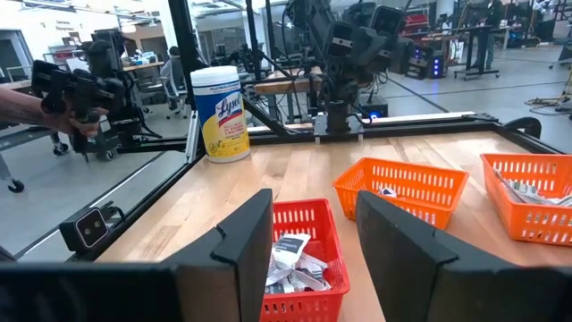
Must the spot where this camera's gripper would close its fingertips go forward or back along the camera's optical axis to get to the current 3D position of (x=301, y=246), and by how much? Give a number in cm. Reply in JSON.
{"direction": "forward", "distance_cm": 22.9}

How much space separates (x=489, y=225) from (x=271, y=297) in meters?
0.324

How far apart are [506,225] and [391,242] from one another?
393 mm

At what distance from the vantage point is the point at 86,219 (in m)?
0.409

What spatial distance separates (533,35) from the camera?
4.165 meters

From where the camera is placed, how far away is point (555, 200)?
0.409 metres

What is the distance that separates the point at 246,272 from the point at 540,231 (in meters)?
0.413

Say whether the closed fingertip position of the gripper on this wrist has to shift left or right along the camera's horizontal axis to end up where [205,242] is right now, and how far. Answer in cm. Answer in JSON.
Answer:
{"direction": "left", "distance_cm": 3.0}

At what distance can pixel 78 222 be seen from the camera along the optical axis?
39.7cm

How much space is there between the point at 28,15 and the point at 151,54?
138.3 cm

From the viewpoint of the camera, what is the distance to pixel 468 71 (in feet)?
13.990

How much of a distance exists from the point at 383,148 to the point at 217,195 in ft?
1.352

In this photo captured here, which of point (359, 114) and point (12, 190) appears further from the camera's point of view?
point (12, 190)

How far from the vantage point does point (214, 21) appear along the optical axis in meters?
3.463

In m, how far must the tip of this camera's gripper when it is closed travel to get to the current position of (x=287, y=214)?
0.272

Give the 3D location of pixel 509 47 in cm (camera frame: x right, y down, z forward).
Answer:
(329.9, -169.2, 423.1)

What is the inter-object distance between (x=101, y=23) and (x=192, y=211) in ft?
14.616

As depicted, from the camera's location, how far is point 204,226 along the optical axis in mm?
465

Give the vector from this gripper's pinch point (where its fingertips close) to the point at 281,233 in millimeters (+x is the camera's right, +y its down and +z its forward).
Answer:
(-17, 75, 270)

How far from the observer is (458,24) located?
13.091 feet

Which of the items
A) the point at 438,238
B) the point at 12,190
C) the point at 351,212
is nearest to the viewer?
the point at 438,238

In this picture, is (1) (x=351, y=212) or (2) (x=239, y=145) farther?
(2) (x=239, y=145)

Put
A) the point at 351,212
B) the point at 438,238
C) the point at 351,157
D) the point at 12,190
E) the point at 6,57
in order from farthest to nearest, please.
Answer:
1. the point at 6,57
2. the point at 12,190
3. the point at 351,157
4. the point at 351,212
5. the point at 438,238

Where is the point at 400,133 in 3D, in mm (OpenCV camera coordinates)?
(310, -78, 787)

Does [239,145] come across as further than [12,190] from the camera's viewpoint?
No

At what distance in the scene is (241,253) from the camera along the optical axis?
2.53 inches

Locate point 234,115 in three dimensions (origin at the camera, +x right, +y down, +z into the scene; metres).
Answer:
(-0.125, -0.110, 0.687)
